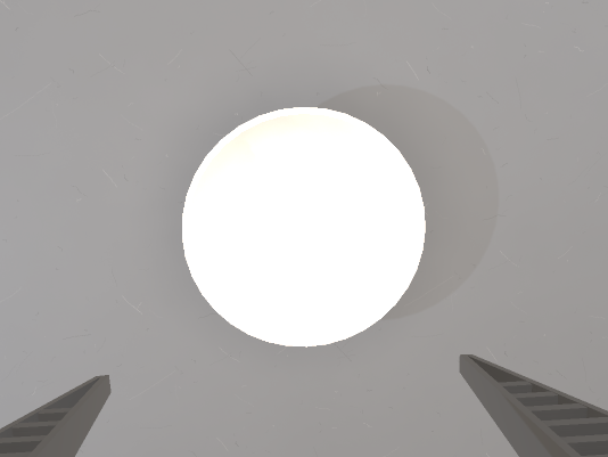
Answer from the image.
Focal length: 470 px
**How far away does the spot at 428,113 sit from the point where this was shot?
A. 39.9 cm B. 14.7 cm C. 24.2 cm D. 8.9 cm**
C. 24.2 cm

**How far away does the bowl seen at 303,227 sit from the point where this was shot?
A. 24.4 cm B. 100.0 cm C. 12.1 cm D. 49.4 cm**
A. 24.4 cm

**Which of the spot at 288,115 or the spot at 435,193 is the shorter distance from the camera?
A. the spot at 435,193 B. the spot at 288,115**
B. the spot at 288,115

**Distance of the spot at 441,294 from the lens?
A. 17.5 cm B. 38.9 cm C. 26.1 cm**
C. 26.1 cm

